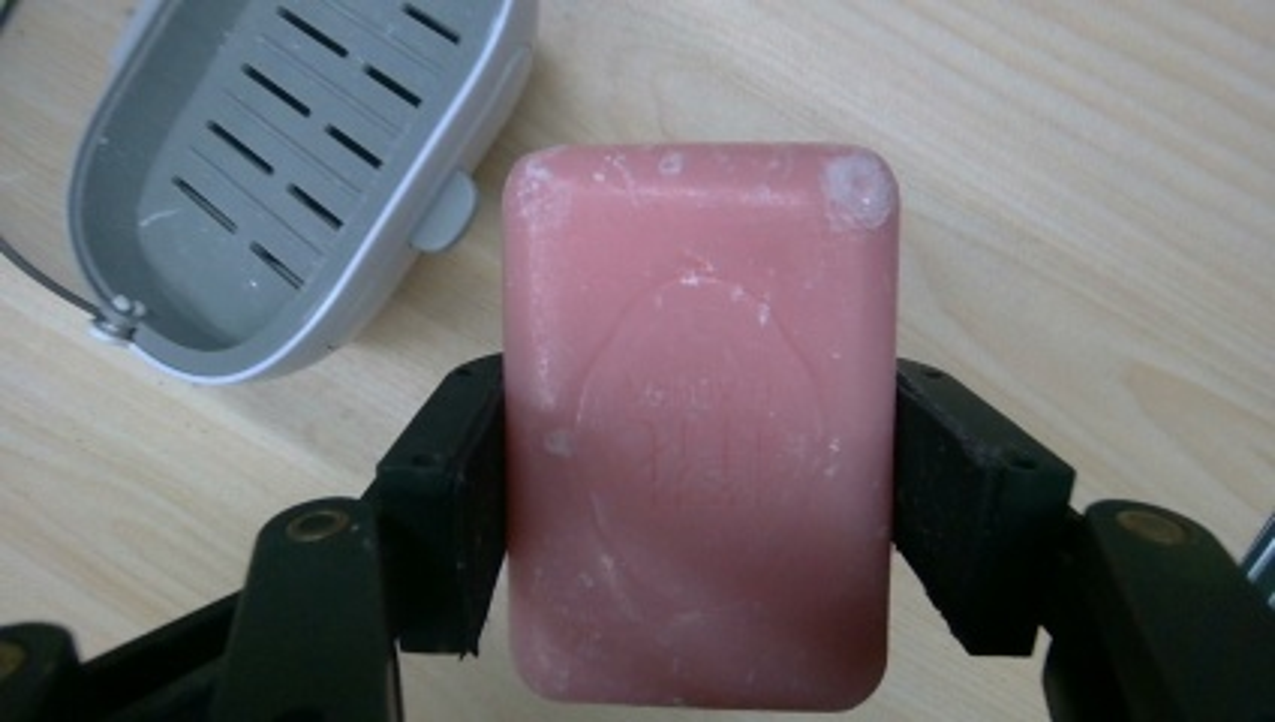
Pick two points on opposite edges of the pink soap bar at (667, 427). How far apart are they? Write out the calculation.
Actual size ≈ 4.9 cm
Edges: (509, 427), (891, 427)
Size in pixels = 891 − 509 = 382 px
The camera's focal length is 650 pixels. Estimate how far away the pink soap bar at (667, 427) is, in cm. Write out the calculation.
Distance from the camera = focal length × actual size / size in pixels = 650 × 4.9 / 382 = 8.3 cm
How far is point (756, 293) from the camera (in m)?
0.080
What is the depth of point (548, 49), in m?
0.184
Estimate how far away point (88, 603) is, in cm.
20.3
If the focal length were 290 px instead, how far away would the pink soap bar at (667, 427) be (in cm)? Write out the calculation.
Distance from the camera = focal length × actual size / size in pixels = 290 × 4.9 / 382 = 3.7 cm
